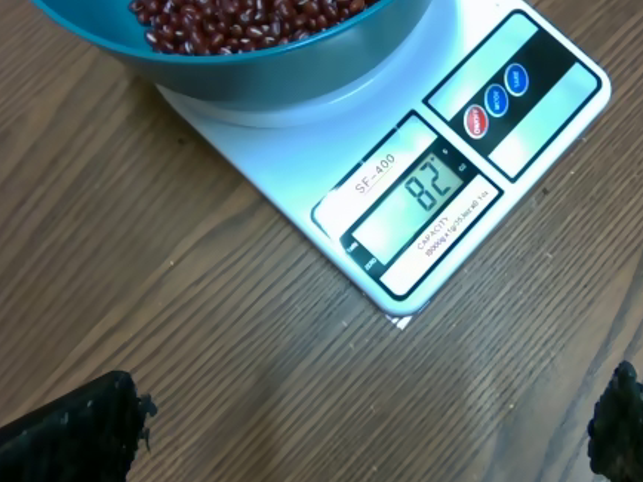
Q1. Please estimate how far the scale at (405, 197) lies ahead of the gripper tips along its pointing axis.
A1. Approx. 12.4 cm.

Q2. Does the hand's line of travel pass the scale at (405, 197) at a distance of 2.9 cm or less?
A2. yes

